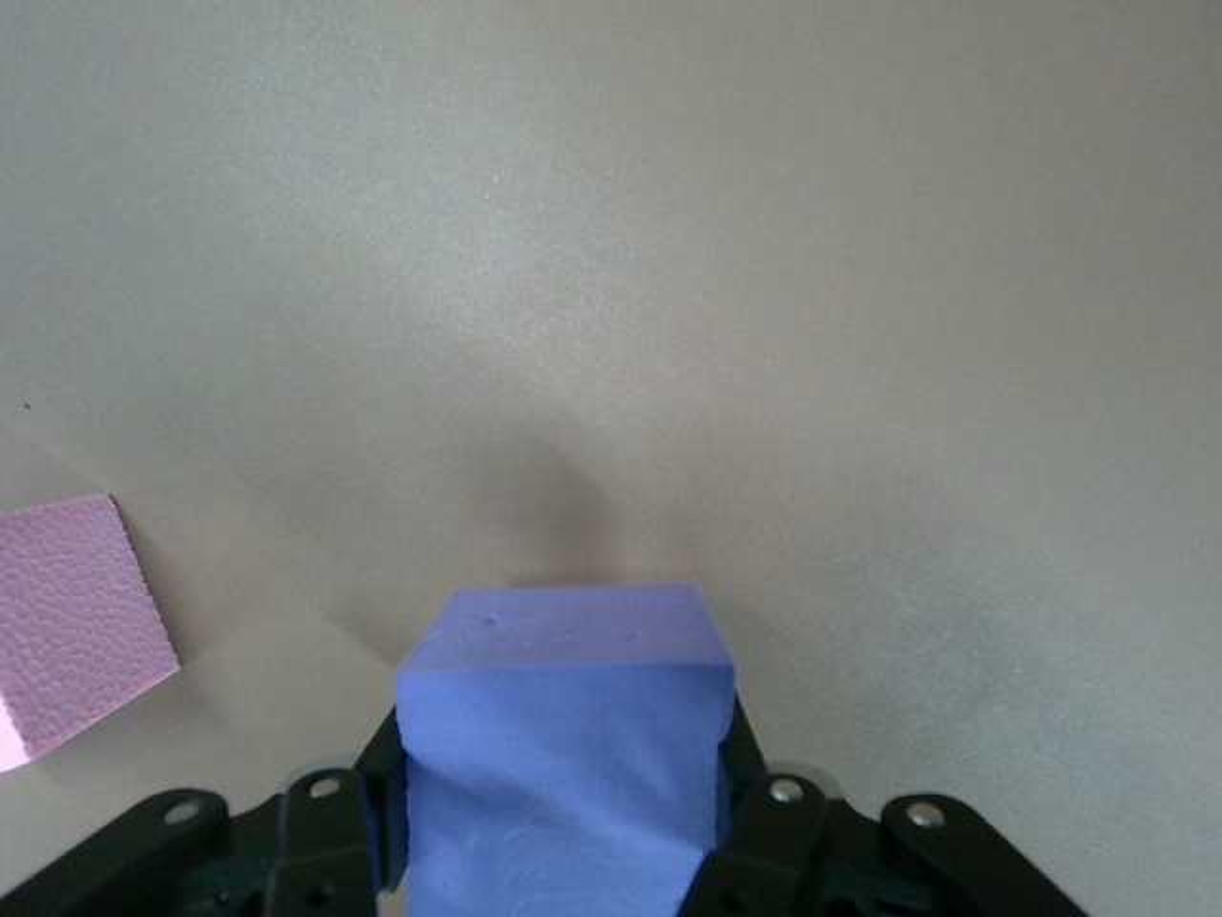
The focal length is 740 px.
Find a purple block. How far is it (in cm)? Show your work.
Pixel: (566, 715)
Opposite edges: (405, 750), (716, 750)
Size in pixels = 716 - 405 = 311 px
Real size ≈ 5.6 cm
Depth = focal length · real size / size in pixels = 740 · 5.6 / 311 = 13.3 cm
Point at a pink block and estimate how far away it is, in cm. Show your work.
Pixel: (86, 648)
Opposite edges: (9, 515), (92, 723)
Size in pixels = √((92 - 9)² + (723 - 515)²) = 224 px
Real size ≈ 5.9 cm
Depth = focal length · real size / size in pixels = 740 · 5.9 / 224 = 19.5 cm
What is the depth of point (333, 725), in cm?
23.4
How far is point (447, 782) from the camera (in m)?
0.133
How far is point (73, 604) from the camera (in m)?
0.202
